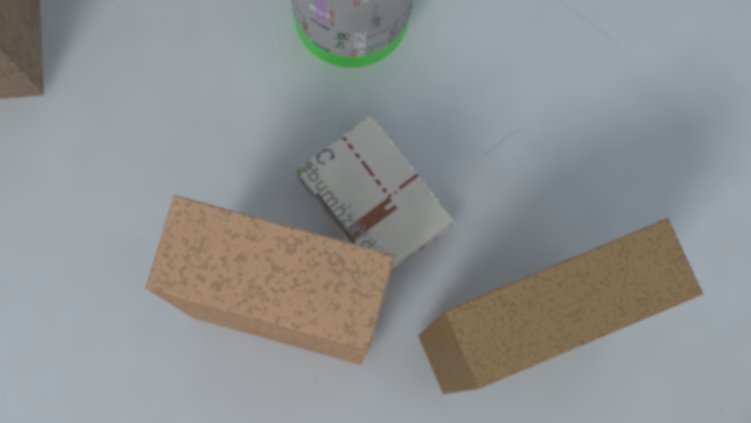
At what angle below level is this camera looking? Approx. 78 degrees
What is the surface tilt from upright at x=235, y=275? Approx. 90 degrees
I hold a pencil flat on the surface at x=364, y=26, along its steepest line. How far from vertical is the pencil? Approx. 0 degrees
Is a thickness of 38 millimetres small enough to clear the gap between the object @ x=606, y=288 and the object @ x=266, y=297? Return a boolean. False
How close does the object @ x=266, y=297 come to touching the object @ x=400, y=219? Approx. 5 millimetres
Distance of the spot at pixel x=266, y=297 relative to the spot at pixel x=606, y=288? Approx. 122 millimetres
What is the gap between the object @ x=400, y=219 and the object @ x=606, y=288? Approx. 32 millimetres
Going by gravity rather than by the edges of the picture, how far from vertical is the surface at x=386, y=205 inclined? Approx. 90 degrees
